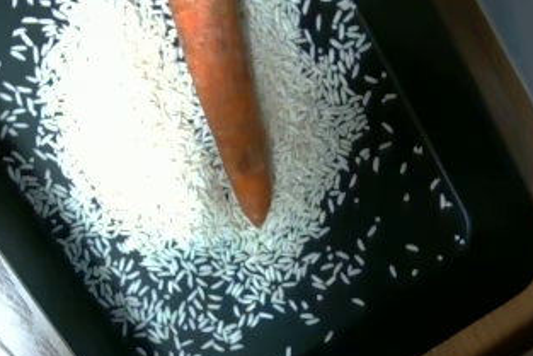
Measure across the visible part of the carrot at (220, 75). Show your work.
True size ≈ 2.4 cm
Edges: (195, 81), (251, 68)
Size in pixels = √((251 − 195)² + (81 − 68)²) = 57 px
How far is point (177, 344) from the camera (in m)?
0.257
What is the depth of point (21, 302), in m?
0.252
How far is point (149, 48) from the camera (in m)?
0.234
